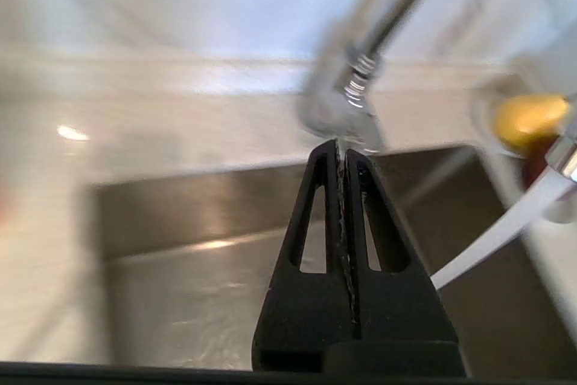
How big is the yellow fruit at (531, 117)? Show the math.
Real span ~ 7.0 cm
Endpoints: (516, 96), (545, 136)
Span in pixels = sqrt((545 - 516)**2 + (136 - 96)**2) = 49 px
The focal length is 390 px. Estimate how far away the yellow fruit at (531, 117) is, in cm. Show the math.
Distance = focal length * real span / span in pixels = 390 * 7.0 / 49 = 55.7 cm
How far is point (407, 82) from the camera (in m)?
0.543
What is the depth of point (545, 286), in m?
0.492
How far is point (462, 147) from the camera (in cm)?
55.9
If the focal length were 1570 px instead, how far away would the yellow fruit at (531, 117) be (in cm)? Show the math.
Distance = focal length * real span / span in pixels = 1570 * 7.0 / 49 = 224.3 cm
